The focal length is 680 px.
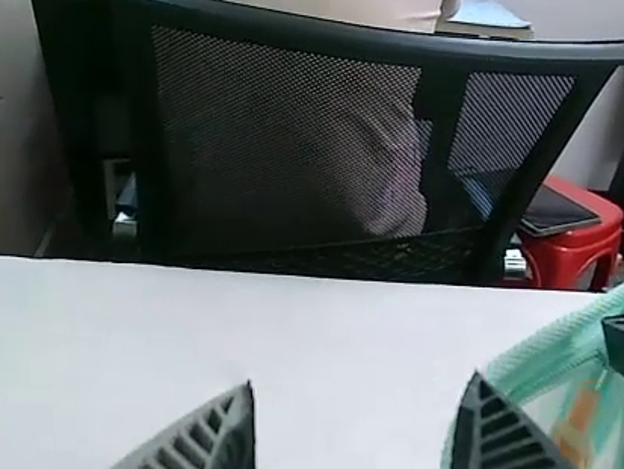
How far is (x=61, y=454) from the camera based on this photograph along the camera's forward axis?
34.2 cm

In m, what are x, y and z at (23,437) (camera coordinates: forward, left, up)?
(0.348, 0.150, -0.106)

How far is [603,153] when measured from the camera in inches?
99.26

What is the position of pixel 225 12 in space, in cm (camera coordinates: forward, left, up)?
(63.8, 7.9, 20.3)

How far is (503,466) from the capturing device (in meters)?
0.103

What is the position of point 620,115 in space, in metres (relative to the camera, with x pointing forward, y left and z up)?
(2.435, -1.072, 0.411)

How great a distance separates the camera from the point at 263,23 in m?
0.642

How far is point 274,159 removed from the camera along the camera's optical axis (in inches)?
29.13

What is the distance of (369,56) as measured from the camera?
0.665 meters

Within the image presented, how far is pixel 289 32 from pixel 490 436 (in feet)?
1.916

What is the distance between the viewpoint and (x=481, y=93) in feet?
2.326

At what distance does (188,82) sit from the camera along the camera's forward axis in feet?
2.267

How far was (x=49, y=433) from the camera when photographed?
0.352 metres
